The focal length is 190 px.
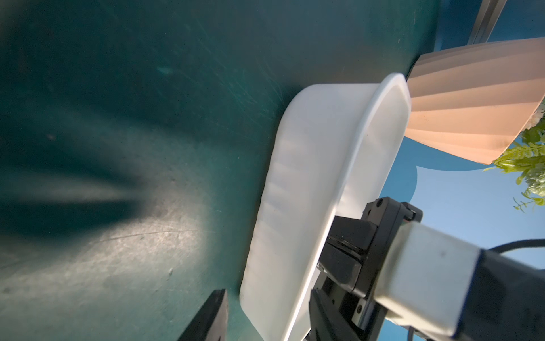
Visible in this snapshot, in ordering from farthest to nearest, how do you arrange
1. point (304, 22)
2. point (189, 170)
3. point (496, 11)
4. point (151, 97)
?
point (496, 11) → point (304, 22) → point (189, 170) → point (151, 97)

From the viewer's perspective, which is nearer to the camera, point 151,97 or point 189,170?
point 151,97

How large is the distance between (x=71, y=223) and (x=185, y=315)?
11.3 centimetres

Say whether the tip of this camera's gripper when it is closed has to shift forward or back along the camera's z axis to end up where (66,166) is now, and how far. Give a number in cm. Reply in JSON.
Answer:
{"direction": "back", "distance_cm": 2.6}

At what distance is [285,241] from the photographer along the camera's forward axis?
0.381 feet

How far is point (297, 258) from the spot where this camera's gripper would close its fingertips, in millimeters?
22

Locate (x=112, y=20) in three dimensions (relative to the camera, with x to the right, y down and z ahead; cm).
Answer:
(-5.3, -5.1, 6.5)

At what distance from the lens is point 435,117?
34.1cm

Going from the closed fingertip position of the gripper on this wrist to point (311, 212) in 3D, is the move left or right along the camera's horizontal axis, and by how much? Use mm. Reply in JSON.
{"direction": "right", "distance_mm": 22}

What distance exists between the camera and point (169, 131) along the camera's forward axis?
0.091 meters

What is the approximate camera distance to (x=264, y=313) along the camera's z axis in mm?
135

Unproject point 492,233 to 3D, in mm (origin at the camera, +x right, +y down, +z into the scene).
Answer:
(605, 135, 512)

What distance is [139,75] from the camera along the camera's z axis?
75 millimetres

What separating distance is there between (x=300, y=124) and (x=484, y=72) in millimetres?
384

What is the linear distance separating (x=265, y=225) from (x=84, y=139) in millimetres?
109

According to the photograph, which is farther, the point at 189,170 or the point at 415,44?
the point at 415,44

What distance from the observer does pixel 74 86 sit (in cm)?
6.4

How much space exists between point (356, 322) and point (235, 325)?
15.3cm

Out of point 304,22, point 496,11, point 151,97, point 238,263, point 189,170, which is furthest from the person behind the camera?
point 496,11

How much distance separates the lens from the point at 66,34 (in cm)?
5.9

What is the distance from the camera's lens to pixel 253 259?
16.0cm

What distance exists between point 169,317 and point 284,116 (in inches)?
6.30

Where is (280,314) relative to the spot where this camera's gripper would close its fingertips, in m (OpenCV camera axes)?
(0.007, 0.030, 0.027)

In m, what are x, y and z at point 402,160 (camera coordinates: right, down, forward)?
(0.426, -0.059, 0.610)

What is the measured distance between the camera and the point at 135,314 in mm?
116

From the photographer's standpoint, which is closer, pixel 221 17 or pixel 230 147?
pixel 221 17

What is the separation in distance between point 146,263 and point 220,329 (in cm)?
5.8
